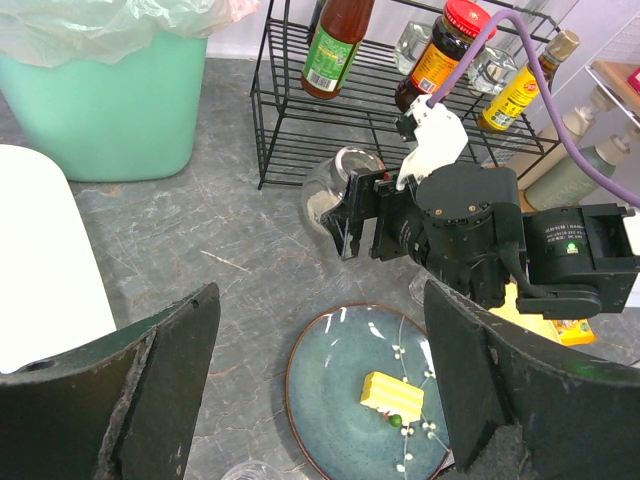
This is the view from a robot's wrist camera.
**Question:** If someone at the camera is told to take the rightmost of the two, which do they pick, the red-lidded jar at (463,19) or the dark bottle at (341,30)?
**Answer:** the red-lidded jar

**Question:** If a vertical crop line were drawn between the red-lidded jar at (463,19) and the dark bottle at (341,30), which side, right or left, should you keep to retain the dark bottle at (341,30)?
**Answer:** left

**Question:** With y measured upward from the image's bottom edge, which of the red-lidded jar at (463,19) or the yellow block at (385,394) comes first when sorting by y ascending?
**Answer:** the yellow block

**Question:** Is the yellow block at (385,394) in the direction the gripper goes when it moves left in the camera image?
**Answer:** no

